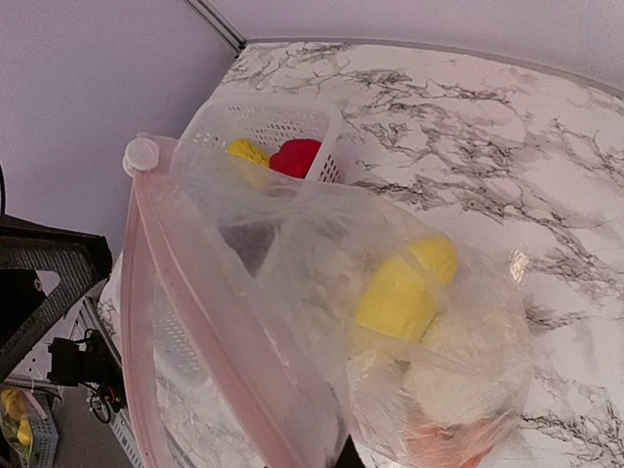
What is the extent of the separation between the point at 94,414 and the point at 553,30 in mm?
1017

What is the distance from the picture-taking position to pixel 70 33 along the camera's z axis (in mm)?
472

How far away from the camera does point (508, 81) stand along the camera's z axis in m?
0.348

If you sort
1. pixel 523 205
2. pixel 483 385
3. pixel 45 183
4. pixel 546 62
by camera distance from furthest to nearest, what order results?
pixel 45 183 → pixel 546 62 → pixel 523 205 → pixel 483 385

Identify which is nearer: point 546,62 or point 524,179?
point 524,179

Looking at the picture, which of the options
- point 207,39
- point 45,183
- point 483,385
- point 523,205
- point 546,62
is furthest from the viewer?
point 207,39

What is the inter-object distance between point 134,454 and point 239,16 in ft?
2.984

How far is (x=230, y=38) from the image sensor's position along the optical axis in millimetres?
710

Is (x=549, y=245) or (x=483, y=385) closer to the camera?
(x=483, y=385)

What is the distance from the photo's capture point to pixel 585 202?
26.3 centimetres

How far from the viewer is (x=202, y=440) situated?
1.312 feet

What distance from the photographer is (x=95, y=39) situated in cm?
51.5

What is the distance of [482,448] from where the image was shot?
0.758 ft

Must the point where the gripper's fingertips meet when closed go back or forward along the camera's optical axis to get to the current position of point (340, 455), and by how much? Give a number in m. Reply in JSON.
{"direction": "back", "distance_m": 0.033}

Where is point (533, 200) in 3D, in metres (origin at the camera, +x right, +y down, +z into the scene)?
(0.242, -0.032, 0.296)

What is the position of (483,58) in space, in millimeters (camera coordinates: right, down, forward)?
(247, -238, 377)

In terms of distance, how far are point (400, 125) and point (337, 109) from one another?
0.121m

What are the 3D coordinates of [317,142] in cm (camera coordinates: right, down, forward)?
(1.6, -10.4, 38.7)

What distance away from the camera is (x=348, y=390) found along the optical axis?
27.0 centimetres

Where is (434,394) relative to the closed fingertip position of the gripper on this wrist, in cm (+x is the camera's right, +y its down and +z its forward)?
(10.7, 8.4, 14.9)

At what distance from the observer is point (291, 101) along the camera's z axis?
37.1 cm

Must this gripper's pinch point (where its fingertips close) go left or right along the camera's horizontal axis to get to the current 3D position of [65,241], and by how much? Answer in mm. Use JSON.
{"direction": "left", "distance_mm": 97}

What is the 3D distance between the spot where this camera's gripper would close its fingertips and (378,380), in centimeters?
19.4

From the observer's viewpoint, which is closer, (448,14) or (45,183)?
(448,14)

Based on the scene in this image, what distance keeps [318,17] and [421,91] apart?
26.6 cm

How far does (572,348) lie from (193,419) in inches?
19.00

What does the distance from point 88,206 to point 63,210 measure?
58mm
